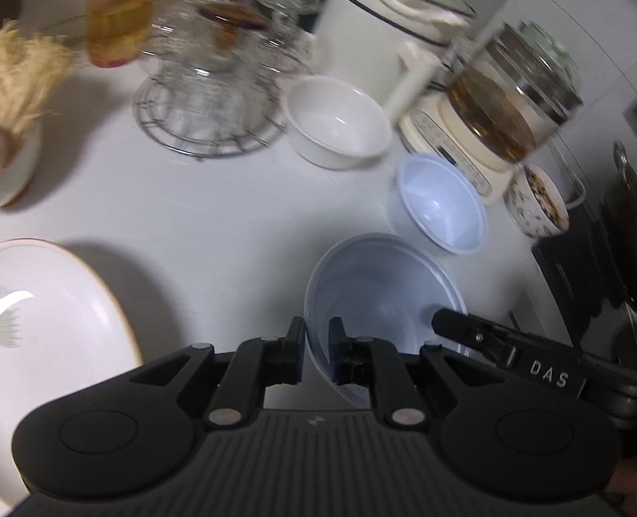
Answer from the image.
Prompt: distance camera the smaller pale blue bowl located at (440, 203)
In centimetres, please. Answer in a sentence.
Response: In camera coordinates, the smaller pale blue bowl located at (440, 203) has a depth of 34.8 centimetres.

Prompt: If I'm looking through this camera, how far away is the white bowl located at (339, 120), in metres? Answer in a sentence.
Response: Along the camera's viewing axis, the white bowl located at (339, 120) is 0.341 metres out.

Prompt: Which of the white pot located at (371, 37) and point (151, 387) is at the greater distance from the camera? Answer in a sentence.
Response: Of the white pot located at (371, 37) and point (151, 387), the more distant from the viewpoint is the white pot located at (371, 37).

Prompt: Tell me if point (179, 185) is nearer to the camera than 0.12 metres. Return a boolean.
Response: false

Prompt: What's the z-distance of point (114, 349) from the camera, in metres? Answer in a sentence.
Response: The distance between the lens and point (114, 349) is 0.168 metres.

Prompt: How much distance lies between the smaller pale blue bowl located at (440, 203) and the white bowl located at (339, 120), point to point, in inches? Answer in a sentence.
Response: From the smaller pale blue bowl located at (440, 203) to the white bowl located at (339, 120) it is 6.1 inches.

